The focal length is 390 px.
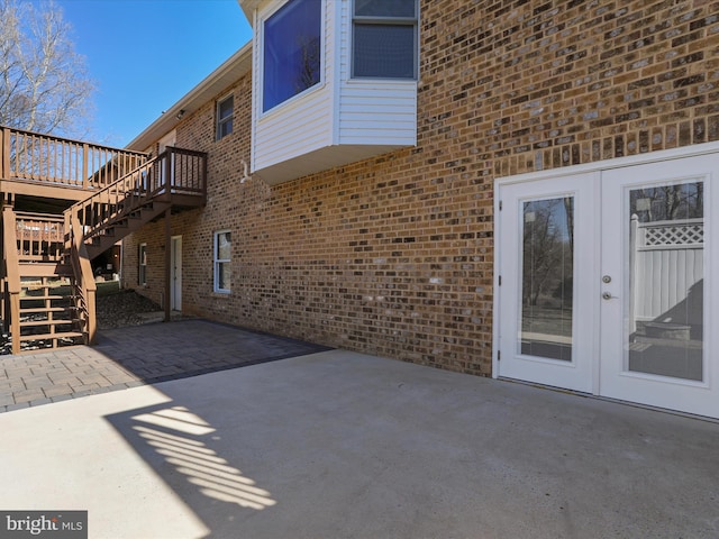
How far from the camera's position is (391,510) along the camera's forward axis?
6.63 feet

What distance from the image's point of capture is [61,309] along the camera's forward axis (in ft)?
20.6

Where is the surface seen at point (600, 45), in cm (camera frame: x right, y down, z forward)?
(224, -208, 366)

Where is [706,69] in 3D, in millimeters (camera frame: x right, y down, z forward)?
(2732, -1581, 3107)

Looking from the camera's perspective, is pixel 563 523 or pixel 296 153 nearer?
pixel 563 523

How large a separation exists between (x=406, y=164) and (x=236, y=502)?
14.2 feet

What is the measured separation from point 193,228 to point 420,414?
29.6ft

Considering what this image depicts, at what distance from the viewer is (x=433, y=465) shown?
2.47 m

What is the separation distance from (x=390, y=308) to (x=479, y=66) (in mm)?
3152

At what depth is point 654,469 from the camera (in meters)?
2.38

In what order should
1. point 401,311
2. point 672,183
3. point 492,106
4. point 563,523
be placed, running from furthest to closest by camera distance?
point 401,311 → point 492,106 → point 672,183 → point 563,523

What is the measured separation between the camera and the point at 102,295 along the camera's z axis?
13461mm

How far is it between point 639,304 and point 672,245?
0.57 meters

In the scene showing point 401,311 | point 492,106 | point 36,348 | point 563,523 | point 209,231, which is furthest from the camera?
point 209,231

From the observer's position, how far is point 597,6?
12.1 feet

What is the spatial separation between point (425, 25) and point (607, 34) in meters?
2.27

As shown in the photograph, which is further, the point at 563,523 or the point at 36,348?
the point at 36,348

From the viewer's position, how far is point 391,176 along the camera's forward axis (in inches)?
215

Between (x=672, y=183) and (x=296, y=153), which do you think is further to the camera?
(x=296, y=153)

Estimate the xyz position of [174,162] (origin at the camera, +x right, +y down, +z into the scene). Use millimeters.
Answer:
(-4700, -2728, 10023)

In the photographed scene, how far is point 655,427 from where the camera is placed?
3.00 m

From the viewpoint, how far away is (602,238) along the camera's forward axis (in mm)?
3678

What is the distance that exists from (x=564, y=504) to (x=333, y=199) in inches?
202
